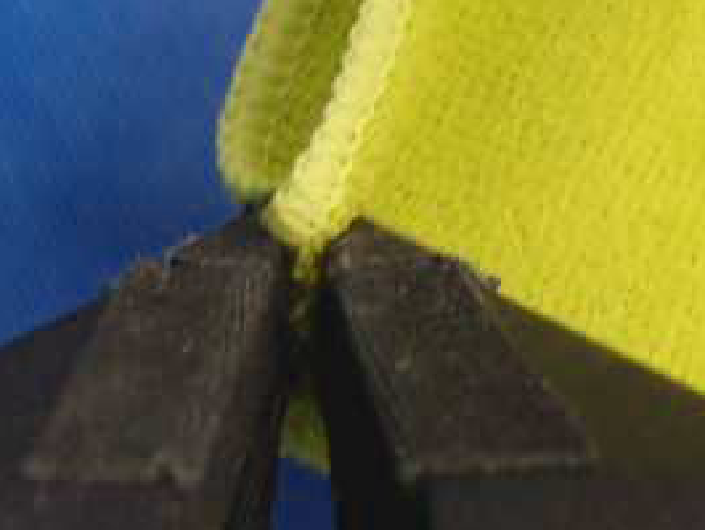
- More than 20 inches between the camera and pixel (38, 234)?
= No.
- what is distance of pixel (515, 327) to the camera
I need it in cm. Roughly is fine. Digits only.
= 11
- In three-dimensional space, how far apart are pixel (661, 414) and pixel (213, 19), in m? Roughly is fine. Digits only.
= 0.13
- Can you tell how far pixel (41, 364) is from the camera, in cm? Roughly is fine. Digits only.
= 10
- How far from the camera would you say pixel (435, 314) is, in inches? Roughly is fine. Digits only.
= 4
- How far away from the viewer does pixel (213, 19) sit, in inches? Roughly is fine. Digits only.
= 8
